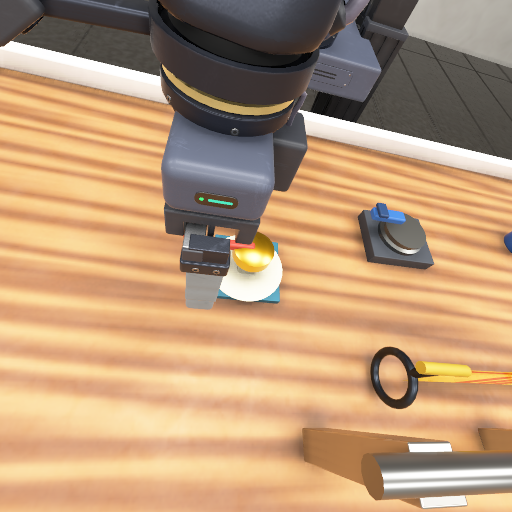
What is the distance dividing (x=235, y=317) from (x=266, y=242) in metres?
0.122

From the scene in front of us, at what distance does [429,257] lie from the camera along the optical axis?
1.741 feet

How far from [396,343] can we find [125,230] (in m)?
0.478

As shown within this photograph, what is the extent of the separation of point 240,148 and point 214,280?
7.5cm

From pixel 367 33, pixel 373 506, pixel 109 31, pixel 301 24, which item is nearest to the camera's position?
pixel 301 24

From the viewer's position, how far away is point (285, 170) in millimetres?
157

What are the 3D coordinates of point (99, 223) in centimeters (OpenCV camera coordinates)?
(-24.8, -5.2, 43.4)

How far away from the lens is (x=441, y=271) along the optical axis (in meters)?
0.555

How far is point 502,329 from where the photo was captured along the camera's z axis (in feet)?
1.698

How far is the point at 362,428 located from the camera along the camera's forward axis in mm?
376

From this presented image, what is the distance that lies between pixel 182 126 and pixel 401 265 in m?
0.524

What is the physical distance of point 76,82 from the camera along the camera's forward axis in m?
0.568

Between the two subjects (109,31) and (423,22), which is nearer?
(109,31)

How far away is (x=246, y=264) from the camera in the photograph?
379 mm

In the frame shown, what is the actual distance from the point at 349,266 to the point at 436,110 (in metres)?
3.119

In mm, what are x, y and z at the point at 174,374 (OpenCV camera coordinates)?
(-106, 154, 355)

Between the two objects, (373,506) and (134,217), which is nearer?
(373,506)

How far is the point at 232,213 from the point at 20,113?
2.022ft

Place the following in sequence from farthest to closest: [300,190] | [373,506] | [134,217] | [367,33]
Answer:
[367,33] > [300,190] > [134,217] > [373,506]

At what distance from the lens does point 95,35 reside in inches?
79.92

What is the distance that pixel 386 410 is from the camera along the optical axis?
0.395 metres

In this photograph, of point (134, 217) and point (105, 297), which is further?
point (134, 217)

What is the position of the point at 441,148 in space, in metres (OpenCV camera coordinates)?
(0.477, -0.277, 0.705)
